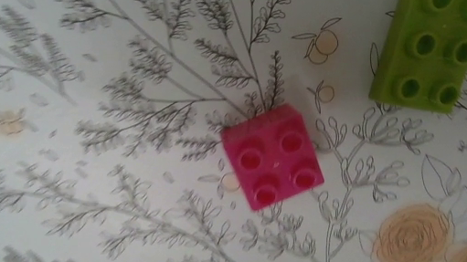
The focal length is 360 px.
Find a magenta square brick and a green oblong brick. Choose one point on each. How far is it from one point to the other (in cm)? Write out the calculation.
Magenta square brick: pixel (270, 157), depth ≈ 13.6 cm
Green oblong brick: pixel (438, 28), depth ≈ 13.1 cm
Offset across the image ≈ 7.8 cm
Depth offset = 13.6 − 13.1 = 0.5 cm
Total distance = √(offset across the image² + depth offset²) = √(7.8² + 0.5²) = 7.8 cm
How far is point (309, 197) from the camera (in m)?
0.165
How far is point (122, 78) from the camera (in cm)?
14.1
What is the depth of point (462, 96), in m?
0.151
